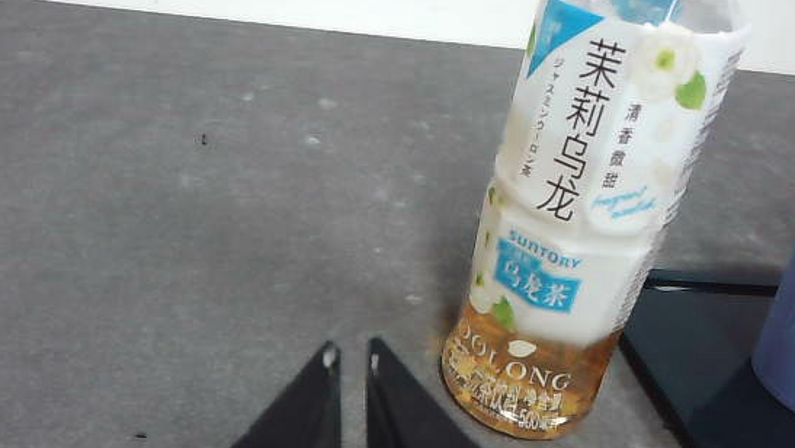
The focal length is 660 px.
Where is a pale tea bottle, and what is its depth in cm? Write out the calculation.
Location: (592, 159)
Opposite edges: (510, 103), (690, 177)
Apparent span = √((690 - 510)² + (177 - 103)²) = 195 px
Physical span ≈ 6.0 cm
Distance from the camera = focal length · physical span / apparent span = 660 · 6.0 / 195 = 20.3 cm
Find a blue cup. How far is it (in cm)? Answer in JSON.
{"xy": [787, 332], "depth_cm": 30.1}
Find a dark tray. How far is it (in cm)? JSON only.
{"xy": [693, 389], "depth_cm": 30.6}
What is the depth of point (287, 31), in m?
0.69
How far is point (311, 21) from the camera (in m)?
0.71
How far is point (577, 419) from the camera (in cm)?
27.1
